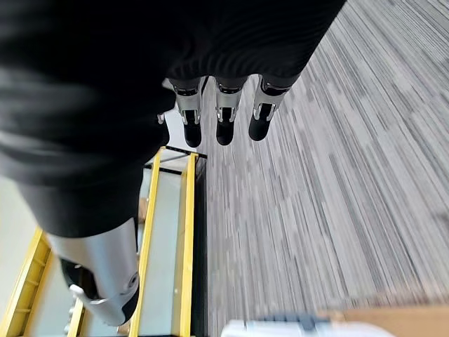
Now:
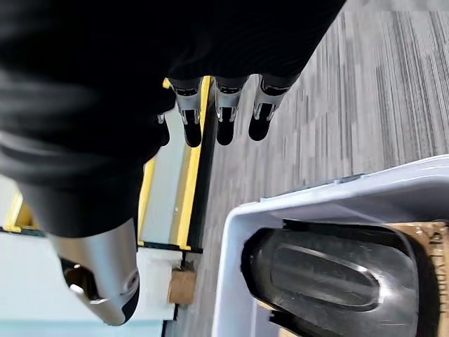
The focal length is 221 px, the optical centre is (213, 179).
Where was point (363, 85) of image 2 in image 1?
[319, 159]
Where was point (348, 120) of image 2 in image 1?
[313, 190]
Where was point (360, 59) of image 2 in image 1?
[312, 137]
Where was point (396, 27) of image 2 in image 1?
[335, 112]
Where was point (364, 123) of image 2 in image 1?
[327, 193]
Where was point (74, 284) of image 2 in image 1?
on the gripper
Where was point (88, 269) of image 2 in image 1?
on the gripper
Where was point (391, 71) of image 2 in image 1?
[338, 148]
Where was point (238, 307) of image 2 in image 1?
out of view
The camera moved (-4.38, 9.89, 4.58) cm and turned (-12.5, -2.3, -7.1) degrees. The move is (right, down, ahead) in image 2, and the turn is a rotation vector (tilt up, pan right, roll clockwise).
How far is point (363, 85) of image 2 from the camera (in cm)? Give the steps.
Match in image 1: (319, 159)
Lens distortion: small
Corrected for the turn = (319, 159) rotated by (12.5, 2.3, 7.1) degrees = (339, 123)
Parallax in y = 123 - 85 = 38 px
Pixels from centre = 123 - 179 = -56 px
Depth = (focal length · move down - pixels from centre · move ahead) / parallax = (221 · 9.89 - (-56) · 4.58) / 38 = (2185.69 - (-256.48)) / 38 = 2442.17 / 38 = 64.3 cm
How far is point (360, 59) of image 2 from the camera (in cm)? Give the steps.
Match in image 1: (312, 137)
Lens distortion: small
Corrected for the turn = (312, 137) rotated by (12.5, 2.3, 7.1) degrees = (338, 97)
Parallax in y = 97 - 59 = 38 px
Pixels from centre = 97 - 179 = -82 px
Depth = (focal length · move down - pixels from centre · move ahead) / parallax = (221 · 9.89 - (-82) · 4.58) / 38 = (2185.69 - (-375.56)) / 38 = 2561.25 / 38 = 67.4 cm
